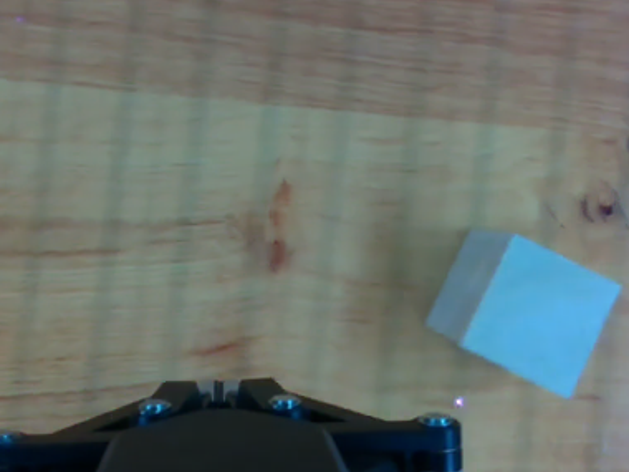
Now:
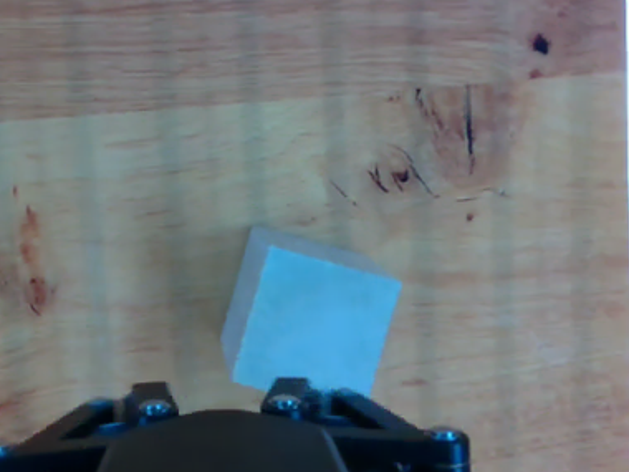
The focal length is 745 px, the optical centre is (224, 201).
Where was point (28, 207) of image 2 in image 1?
[285, 180]
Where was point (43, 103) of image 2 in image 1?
[315, 96]
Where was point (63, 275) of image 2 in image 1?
[303, 242]
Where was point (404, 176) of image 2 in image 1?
[609, 210]
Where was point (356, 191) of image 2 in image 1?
[565, 215]
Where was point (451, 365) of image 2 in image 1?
[625, 386]
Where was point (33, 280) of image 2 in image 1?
[276, 242]
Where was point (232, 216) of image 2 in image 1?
[455, 218]
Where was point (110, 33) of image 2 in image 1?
[380, 48]
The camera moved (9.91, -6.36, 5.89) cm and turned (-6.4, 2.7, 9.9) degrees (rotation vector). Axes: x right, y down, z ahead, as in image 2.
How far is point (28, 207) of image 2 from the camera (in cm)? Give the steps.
Match in image 1: (285, 180)
Lens distortion: small
Corrected for the turn = (285, 180) rotated by (6.4, -2.7, -9.9) degrees = (239, 89)
Shift in x = 239 - 28 = 211 px
Pixels from centre = 239 - 224 = 15 px
Depth = (focal length × move right - pixels from centre × move ahead) / shift = (745 × 9.91 - 15 × 5.89) / 211 = (7382.95 - 88.35) / 211 = 7294.6 / 211 = 34.6 cm
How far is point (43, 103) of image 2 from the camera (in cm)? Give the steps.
Match in image 1: (315, 96)
Lens distortion: small
Corrected for the turn = (315, 96) rotated by (6.4, -2.7, -9.9) degrees = (254, -1)
Shift in x = 254 - 43 = 211 px
Pixels from centre = 254 - 224 = 30 px
Depth = (focal length × move right - pixels from centre × move ahead) / shift = (745 × 9.91 - 30 × 5.89) / 211 = (7382.95 - 176.7) / 211 = 7206.25 / 211 = 34.2 cm
